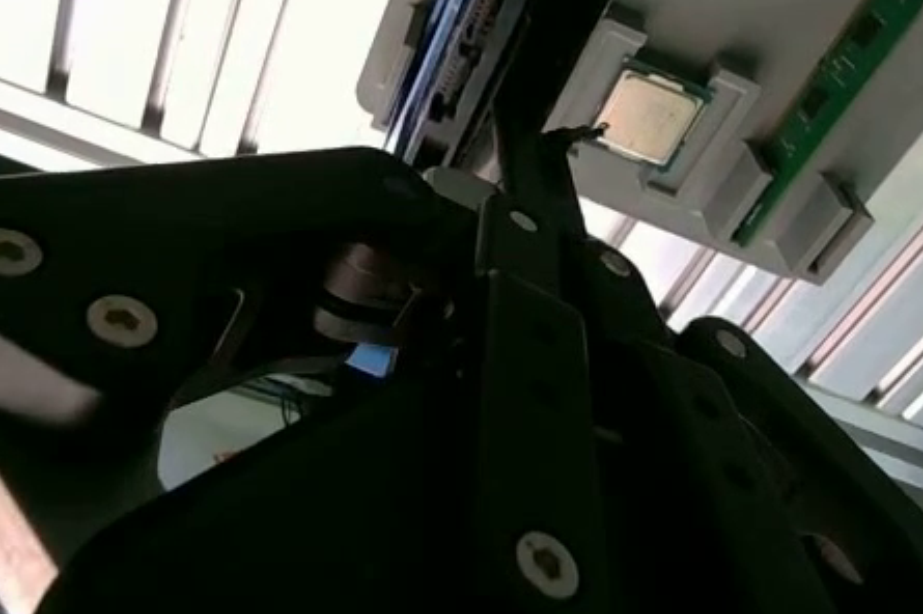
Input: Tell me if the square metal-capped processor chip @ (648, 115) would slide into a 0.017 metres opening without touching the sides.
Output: No.
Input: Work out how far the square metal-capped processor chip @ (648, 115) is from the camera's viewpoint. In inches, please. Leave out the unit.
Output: 11.9
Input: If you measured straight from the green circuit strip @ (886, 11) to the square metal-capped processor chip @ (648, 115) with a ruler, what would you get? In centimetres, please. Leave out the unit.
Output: 8.5
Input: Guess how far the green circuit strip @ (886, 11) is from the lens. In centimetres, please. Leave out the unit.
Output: 27.3
